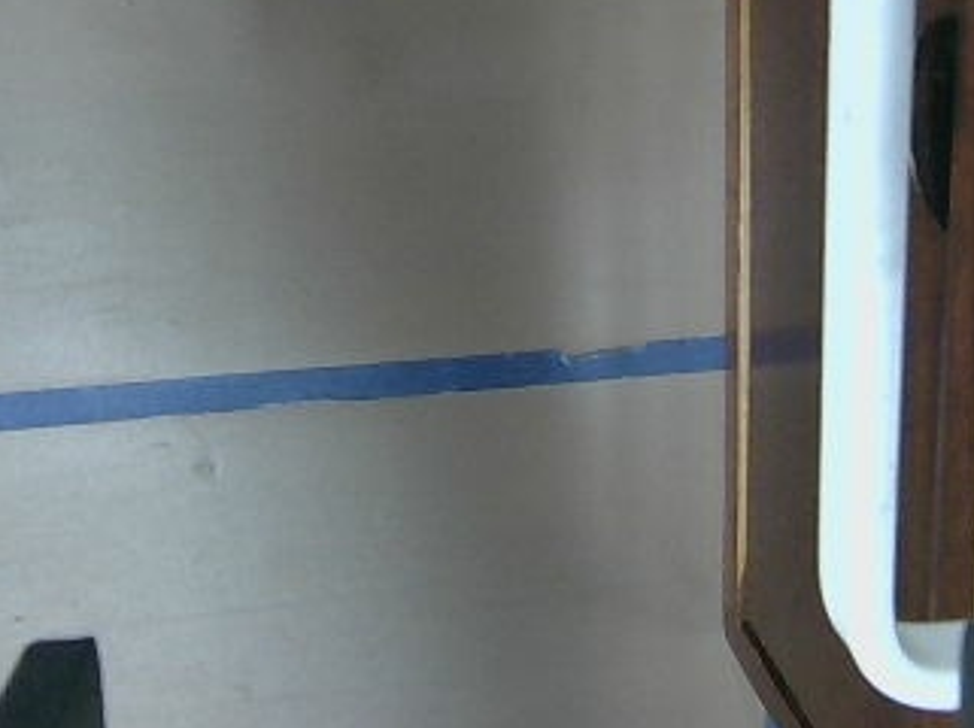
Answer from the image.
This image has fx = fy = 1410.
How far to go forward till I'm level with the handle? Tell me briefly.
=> Estimated 2.1 inches.
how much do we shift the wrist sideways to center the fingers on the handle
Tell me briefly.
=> Best guess: 2.5 inches right.
